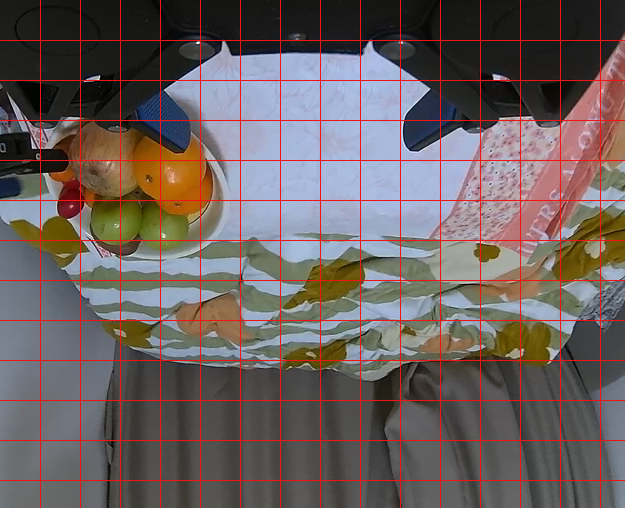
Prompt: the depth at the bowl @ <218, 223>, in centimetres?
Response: Roughly 33.2 cm from the viewpoint.

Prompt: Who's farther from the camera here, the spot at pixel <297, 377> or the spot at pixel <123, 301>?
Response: The spot at pixel <297, 377>, I'd say.

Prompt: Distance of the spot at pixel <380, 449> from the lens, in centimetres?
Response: It's 115.6 cm away.

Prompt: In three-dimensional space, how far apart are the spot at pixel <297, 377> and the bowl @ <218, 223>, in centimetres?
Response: Around 120.6 cm, point to point.

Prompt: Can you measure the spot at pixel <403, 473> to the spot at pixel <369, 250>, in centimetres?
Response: They're about 88.4 cm apart.

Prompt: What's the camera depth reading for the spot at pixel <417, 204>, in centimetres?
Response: It's about 37.6 cm away.

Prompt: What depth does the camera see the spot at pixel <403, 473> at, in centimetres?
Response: Depth: 102.2 cm.

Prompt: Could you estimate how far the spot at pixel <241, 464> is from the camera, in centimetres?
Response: 111.0 cm or so.

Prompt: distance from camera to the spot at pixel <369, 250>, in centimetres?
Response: It's about 74.6 cm away.

